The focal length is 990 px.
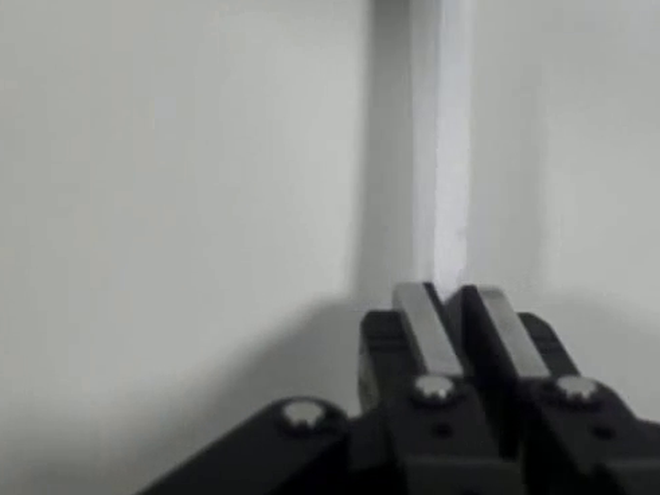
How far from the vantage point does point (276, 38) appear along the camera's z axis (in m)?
0.186

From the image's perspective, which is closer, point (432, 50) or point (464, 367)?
point (464, 367)

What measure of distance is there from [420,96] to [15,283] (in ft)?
0.284

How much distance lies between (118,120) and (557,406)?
0.101 meters

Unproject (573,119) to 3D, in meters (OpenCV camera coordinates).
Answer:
(0.047, -0.025, 0.194)

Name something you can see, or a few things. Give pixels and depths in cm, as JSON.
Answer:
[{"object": "white utensil", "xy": [450, 89], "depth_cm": 18.6}]

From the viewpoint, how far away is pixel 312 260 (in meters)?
0.195

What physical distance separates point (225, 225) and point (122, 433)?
4.8cm

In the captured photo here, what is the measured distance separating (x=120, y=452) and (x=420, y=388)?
8.9cm

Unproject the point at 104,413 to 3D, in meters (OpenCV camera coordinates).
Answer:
(-0.046, 0.034, 0.197)

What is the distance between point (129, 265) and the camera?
192mm

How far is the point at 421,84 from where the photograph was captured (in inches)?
7.46

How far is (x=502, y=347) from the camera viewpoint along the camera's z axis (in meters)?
0.146

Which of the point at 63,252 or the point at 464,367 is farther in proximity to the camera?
the point at 63,252

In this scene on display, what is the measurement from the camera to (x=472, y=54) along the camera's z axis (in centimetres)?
19.0

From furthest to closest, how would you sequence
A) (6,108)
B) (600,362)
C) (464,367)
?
(600,362) > (6,108) > (464,367)

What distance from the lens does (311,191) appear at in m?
0.192

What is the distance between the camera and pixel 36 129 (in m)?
0.185
